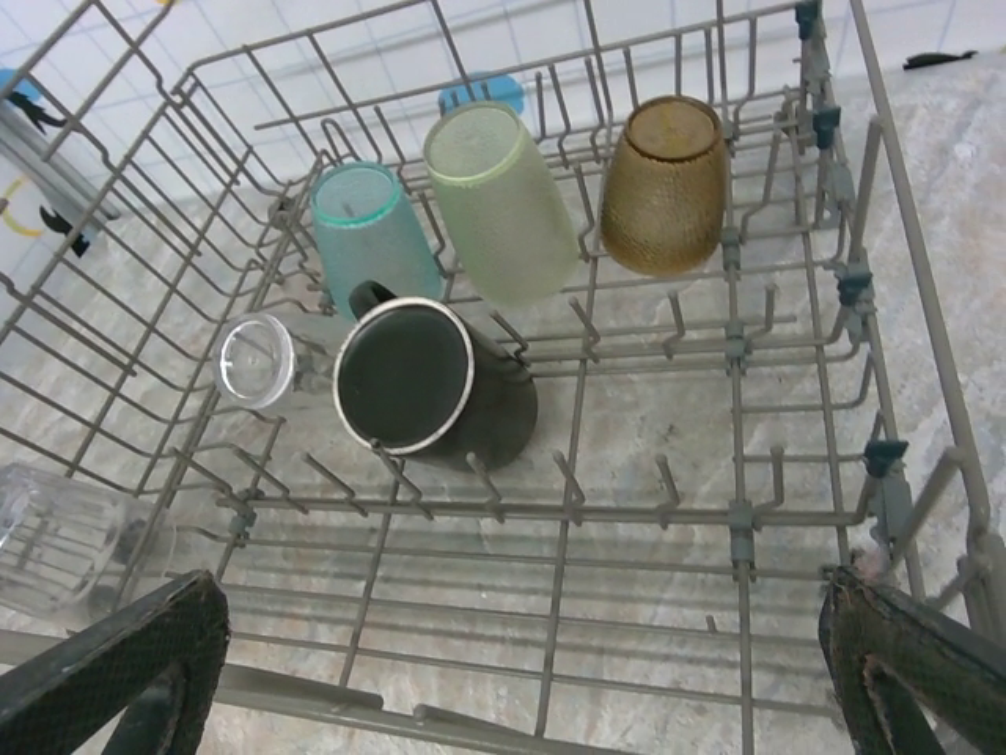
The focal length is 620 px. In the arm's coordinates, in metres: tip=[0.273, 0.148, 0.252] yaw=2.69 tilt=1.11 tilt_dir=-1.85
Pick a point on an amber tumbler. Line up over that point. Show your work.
Amber tumbler: at (665, 189)
Going straight down, the gripper lands at: (689, 747)
Error right in the image ≈ 0.039 m (measured parallel to the ground, though from here the point appears left of the landing spot)
Error up in the image ≈ 0.236 m
Image right, in the arm's axes = (cos(yaw), sin(yaw)) = (cos(2.69), sin(2.69)) = (-0.900, 0.436)
Image up, in the arm's axes = (-sin(yaw), cos(yaw)) = (-0.436, -0.900)
Move = error right × image right + error up × image up = 0.039 × (-0.900, 0.436) + 0.236 × (-0.436, -0.900) = (-0.138, -0.195) m
New position = tip + move = (0.273, 0.148) + (-0.138, -0.195) = (0.135, -0.047) m
Distance to move = √((-0.138)² + (-0.195)²) = 0.239 m
Lined up before moving (within 0.02 m)? 0.239 ≥ 0.02, so no
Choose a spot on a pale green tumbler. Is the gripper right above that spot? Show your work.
Pale green tumbler: at (508, 224)
Going straight down, the gripper lands at: (689, 747)
Error right in the image ≈ -0.048 m
Error up in the image ≈ 0.247 m
Image right, in the arm's axes = (cos(yaw), sin(yaw)) = (cos(2.69), sin(2.69)) = (-0.900, 0.436)
Image up, in the arm's axes = (-sin(yaw), cos(yaw)) = (-0.436, -0.900)
Move = error right × image right + error up × image up = -0.048 × (-0.900, 0.436) + 0.247 × (-0.436, -0.900) = (-0.064, -0.243) m
New position = tip + move = (0.273, 0.148) + (-0.064, -0.243) = (0.209, -0.095) m
Distance to move = √((-0.064)² + (-0.243)²) = 0.251 m
Lined up (within 0.02 m)? 0.251 ≥ 0.02, so no
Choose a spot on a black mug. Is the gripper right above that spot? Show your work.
Black mug: at (428, 389)
Going straight down, the gripper lands at: (689, 747)
Error right in the image ≈ -0.087 m
Error up in the image ≈ 0.141 m
Image right, in the arm's axes = (cos(yaw), sin(yaw)) = (cos(2.69), sin(2.69)) = (-0.900, 0.436)
Image up, in the arm's axes = (-sin(yaw), cos(yaw)) = (-0.436, -0.900)
Move = error right × image right + error up × image up = -0.087 × (-0.900, 0.436) + 0.141 × (-0.436, -0.900) = (0.017, -0.165) m
New position = tip + move = (0.273, 0.148) + (0.017, -0.165) = (0.290, -0.017) m
Distance to move = √(0.017² + (-0.165)²) = 0.166 m
Lined up (within 0.02 m)? 0.166 ≥ 0.02, so no
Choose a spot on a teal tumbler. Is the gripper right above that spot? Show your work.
Teal tumbler: at (368, 232)
Going straight down, the gripper lands at: (689, 747)
Error right in the image ≈ -0.129 m
Error up in the image ≈ 0.252 m
Image right, in the arm's axes = (cos(yaw), sin(yaw)) = (cos(2.69), sin(2.69)) = (-0.900, 0.436)
Image up, in the arm's axes = (-sin(yaw), cos(yaw)) = (-0.436, -0.900)
Move = error right × image right + error up × image up = -0.129 × (-0.900, 0.436) + 0.252 × (-0.436, -0.900) = (0.006, -0.283) m
New position = tip + move = (0.273, 0.148) + (0.006, -0.283) = (0.279, -0.135) m
Distance to move = √(0.006² + (-0.283)²) = 0.283 m
Lined up (within 0.02 m)? 0.283 ≥ 0.02, so no
